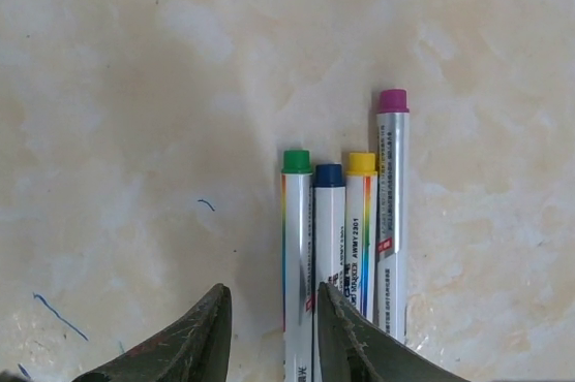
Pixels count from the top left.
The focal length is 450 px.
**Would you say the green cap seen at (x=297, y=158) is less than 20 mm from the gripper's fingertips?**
No

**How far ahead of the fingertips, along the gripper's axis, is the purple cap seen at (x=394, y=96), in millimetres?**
Around 48 mm

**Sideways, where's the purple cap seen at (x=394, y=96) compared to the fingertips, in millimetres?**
Right 40 mm

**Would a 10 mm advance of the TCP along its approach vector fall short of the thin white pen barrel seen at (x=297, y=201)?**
Yes

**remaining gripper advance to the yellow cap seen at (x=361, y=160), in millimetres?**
Around 33 mm

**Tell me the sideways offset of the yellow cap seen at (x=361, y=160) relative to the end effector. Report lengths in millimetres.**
Right 29 mm

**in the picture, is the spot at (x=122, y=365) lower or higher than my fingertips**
Lower

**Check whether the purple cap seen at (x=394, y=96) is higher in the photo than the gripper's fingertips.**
Yes

